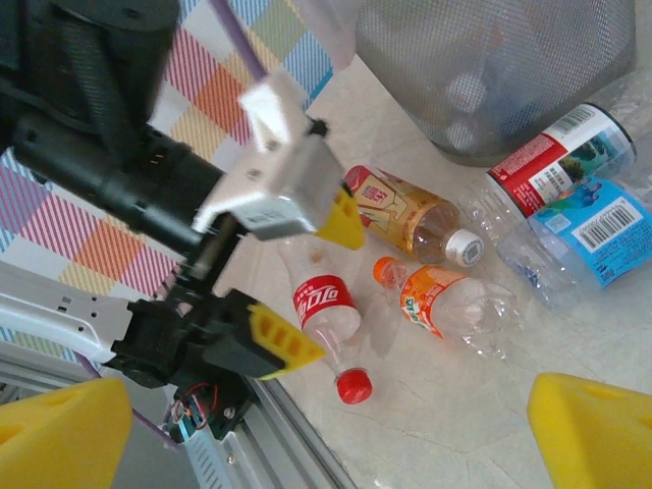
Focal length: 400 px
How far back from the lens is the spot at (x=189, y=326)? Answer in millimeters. 214 millimeters.
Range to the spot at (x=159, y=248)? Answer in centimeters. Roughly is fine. 77 centimeters.
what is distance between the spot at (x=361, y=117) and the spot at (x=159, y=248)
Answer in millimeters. 449 millimeters.
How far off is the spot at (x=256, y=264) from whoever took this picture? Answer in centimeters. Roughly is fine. 61 centimeters.
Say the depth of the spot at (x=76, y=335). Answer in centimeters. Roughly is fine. 41 centimeters.
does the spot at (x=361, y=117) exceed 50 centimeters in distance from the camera Yes.
